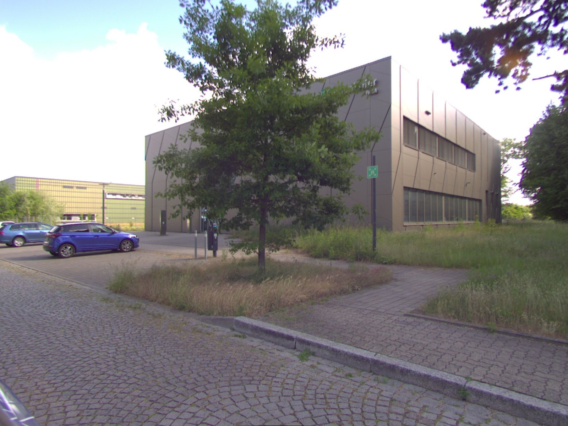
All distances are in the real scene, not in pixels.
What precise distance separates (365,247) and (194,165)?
27.2 feet

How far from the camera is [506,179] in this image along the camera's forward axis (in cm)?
7813

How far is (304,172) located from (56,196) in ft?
287

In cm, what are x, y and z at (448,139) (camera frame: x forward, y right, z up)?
(2671, 1236, 535)

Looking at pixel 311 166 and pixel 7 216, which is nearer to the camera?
pixel 311 166

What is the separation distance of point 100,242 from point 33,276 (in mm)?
5825

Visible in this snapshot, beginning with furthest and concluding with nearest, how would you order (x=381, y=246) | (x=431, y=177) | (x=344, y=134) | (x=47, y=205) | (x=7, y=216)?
(x=47, y=205), (x=7, y=216), (x=431, y=177), (x=381, y=246), (x=344, y=134)

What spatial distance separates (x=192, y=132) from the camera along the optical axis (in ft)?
26.0

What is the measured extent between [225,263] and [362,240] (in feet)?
19.3

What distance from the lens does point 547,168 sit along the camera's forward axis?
135 ft

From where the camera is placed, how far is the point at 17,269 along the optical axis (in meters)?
12.1

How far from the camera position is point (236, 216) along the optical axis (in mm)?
8210

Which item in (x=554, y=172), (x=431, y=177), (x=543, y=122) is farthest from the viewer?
(x=543, y=122)

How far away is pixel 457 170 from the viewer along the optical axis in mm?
28432

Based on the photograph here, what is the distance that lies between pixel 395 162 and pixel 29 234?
74.1 ft

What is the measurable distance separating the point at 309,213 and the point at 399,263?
4633mm

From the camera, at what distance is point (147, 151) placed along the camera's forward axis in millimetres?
37062

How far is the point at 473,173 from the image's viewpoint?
3239 centimetres

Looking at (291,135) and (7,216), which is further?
(7,216)

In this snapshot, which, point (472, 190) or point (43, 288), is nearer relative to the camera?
point (43, 288)

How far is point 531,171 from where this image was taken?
150ft

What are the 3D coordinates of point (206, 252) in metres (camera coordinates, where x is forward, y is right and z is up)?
(16.08, -3.54, -1.75)

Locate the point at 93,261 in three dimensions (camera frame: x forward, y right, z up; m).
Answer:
(13.97, -7.55, -1.88)
